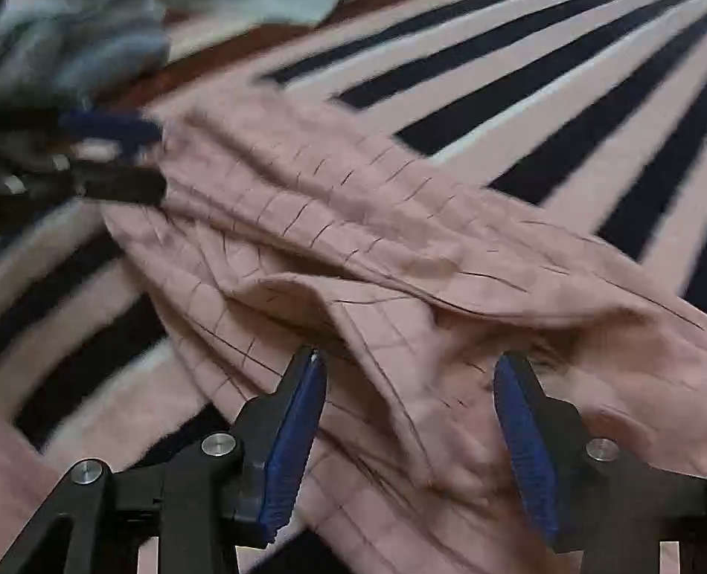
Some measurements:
Q1. Compute the depth of the spot at 513,560 in camera coordinates. (in mm) No need to be exact. Say it as you would aloud.
A1. One hundred twenty-three millimetres.

Q2. Compute the depth of the spot at 437,285 in camera coordinates. (in mm) No need to be exact. Say it as you would aloud.
A2. One hundred sixty-five millimetres.

Q3. Compute the depth of the spot at 301,276 in camera coordinates. (in mm) No need to be exact. Say it as you would aloud.
A3. One hundred fifty-eight millimetres.

Q4. Compute the depth of the spot at 327,16 in camera coordinates. (in mm) No need to be exact. Say it as you would aloud.
A4. Three hundred ninety-eight millimetres.

Q5. Compute the depth of the spot at 629,278 in camera coordinates. (in mm) No need to be exact. Say it as you would aloud.
A5. One hundred eighty-seven millimetres.

Q6. Compute the depth of the spot at 423,195 in camera coordinates. (in mm) No need to be exact. Say it as you would aloud.
A6. Two hundred eighteen millimetres.

Q7. I want to know how far the spot at 423,195 is from the spot at 513,560. (in mm) No need to be exact. Say it as you would aloud.
A7. One hundred sixty-six millimetres.

